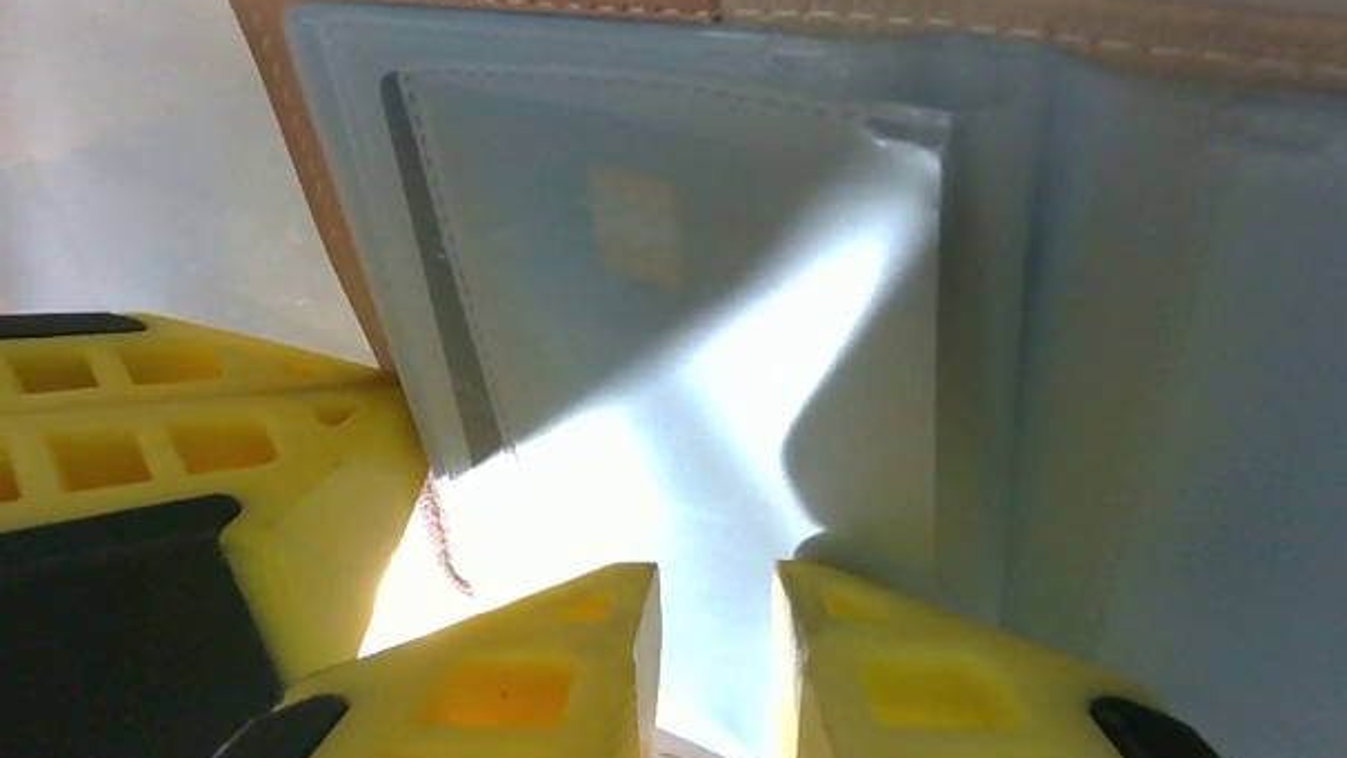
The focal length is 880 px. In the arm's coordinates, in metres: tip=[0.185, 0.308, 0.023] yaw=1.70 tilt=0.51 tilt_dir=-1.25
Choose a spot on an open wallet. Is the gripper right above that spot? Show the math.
Open wallet: at (1156, 270)
Where the gripper would land: (732, 586)
Gap right in the image ≈ 0.031 m
Gap up in the image ≈ 0.049 m
Image right, in the arm's axes = (cos(yaw), sin(yaw)) = (cos(1.70), sin(1.70)) = (-0.129, 0.992)
Image up, in the arm's axes = (-sin(yaw), cos(yaw)) = (-0.992, -0.129)
Move = gap right × image right + gap up × image up = 0.031 × (-0.129, 0.992) + 0.049 × (-0.992, -0.129) = (-0.053, 0.024) m
Target = tip + move = (0.185, 0.308) + (-0.053, 0.024) = (0.132, 0.332) m
Distance to move = √((-0.053)² + 0.024²) = 0.058 m
Lined up (within 0.02 m)? 0.058 ≥ 0.02, so no
